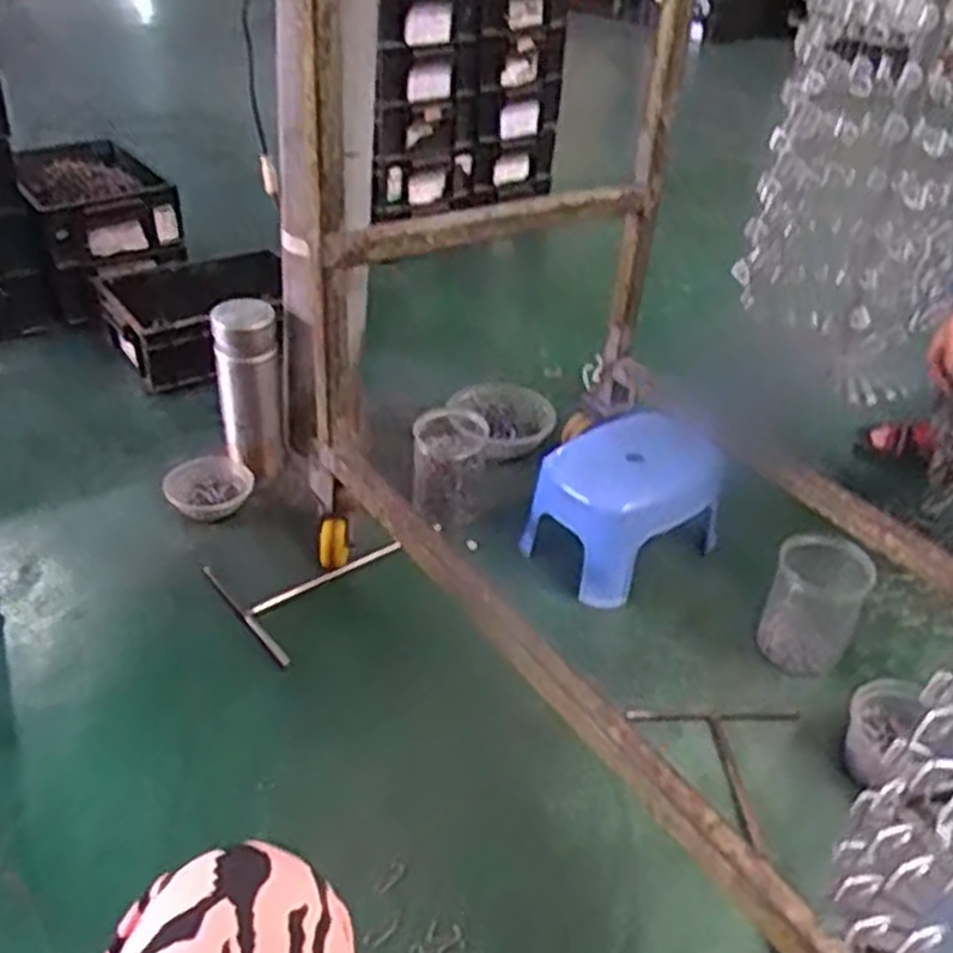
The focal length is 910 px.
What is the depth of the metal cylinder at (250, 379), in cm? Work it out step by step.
Endpoints: (241, 298), (259, 481)
Real size ≈ 24.9 cm
Size in the image = √((259 - 241)² + (481 - 298)²) = 184 px
Distance from the camera = focal length · real size / size in the image = 910 · 24.9 / 184 = 123.1 cm
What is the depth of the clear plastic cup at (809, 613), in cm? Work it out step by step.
Endpoints: (840, 536), (781, 670)
Real size ≈ 16.9 cm
Size in the image = √((840 - 781)² + (670 - 536)²) = 146 px
Distance from the camera = focal length · real size / size in the image = 910 · 16.9 / 146 = 105.3 cm
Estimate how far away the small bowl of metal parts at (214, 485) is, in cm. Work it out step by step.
Endpoints: (161, 489), (253, 489)
Real size ≈ 12.3 cm
Size in the image = 253 - 161 = 92 px
Distance from the camera = focal length · real size / size in the image = 910 · 12.3 / 92 = 121.7 cm
